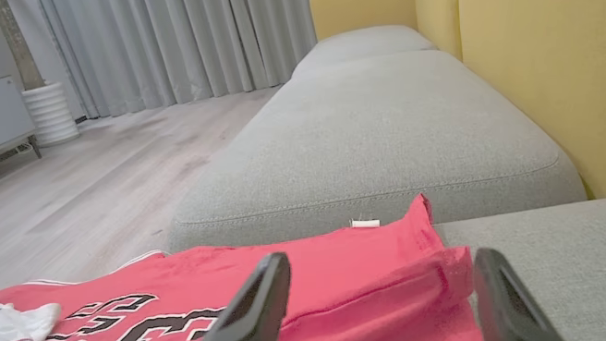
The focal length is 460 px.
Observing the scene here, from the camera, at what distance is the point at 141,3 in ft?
11.859

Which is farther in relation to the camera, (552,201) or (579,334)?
(552,201)

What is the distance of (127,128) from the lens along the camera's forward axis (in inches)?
126.89

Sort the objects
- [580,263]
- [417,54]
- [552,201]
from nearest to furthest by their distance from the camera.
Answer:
1. [580,263]
2. [552,201]
3. [417,54]

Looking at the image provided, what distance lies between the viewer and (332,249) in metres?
0.359

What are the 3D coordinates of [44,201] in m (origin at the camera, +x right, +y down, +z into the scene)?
(-1.055, 0.139, 2.049)

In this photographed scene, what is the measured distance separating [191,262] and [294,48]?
10.871 feet

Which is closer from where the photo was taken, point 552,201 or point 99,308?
point 99,308

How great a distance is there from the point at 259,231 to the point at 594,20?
476 millimetres

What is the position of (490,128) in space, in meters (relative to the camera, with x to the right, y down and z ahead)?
(0.263, -0.060, 0.625)

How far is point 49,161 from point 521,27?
2.720 meters

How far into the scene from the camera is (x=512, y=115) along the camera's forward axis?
670 millimetres

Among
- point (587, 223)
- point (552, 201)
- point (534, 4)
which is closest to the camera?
point (587, 223)

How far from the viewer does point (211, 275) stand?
0.374 meters

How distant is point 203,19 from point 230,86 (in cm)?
48.7

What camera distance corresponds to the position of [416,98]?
0.824m

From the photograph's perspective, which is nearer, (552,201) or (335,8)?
(552,201)

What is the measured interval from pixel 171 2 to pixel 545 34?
332.6 cm

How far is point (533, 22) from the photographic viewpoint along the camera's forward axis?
726mm

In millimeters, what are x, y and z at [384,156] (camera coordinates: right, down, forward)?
(107, -18, 597)

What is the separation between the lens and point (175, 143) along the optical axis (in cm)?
253.7

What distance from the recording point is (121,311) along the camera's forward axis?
13.06 inches

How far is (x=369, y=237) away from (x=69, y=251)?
1369 mm
